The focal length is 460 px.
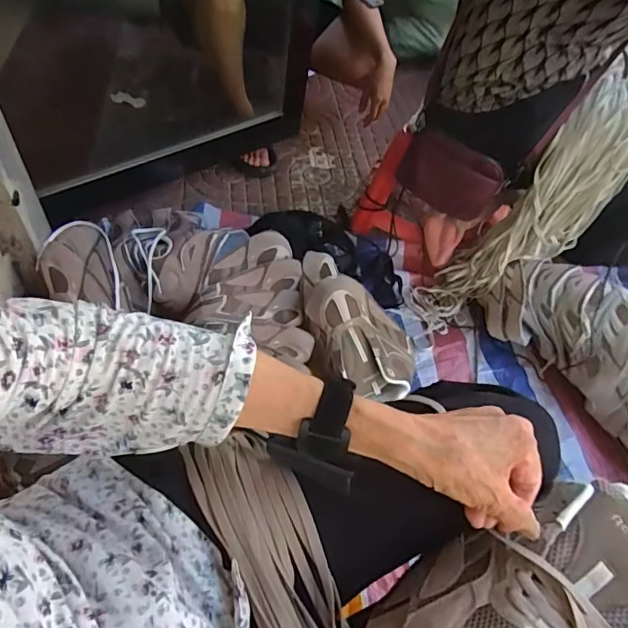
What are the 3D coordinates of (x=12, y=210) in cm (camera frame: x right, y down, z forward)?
(-46.6, -16.2, 66.3)

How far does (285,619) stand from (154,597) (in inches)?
4.08

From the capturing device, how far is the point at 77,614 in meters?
0.250

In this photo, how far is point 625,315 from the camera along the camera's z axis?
965 millimetres

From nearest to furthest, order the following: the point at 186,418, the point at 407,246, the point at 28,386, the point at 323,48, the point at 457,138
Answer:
the point at 28,386 → the point at 186,418 → the point at 457,138 → the point at 407,246 → the point at 323,48

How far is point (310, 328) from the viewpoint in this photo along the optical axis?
2.890 ft

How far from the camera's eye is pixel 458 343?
1.073 metres

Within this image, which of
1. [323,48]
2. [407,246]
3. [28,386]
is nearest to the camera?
[28,386]

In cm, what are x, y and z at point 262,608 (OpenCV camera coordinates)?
(-3.8, 19.9, 32.4)

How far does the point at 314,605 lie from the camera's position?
359 mm

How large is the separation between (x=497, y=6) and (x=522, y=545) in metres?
0.805

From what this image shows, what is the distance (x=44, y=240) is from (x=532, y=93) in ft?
2.940

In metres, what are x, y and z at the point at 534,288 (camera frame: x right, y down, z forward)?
(0.468, -0.061, 1.053)

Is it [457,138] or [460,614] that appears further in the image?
[457,138]

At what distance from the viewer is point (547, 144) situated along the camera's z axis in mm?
869

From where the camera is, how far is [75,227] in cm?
80.9

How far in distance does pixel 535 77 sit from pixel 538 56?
34mm

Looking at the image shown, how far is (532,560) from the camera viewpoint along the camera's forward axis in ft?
1.179

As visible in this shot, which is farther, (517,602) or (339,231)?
(339,231)

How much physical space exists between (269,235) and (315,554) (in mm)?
677

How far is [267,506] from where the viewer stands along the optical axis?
14.36 inches

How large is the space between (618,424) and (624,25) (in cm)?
70.4
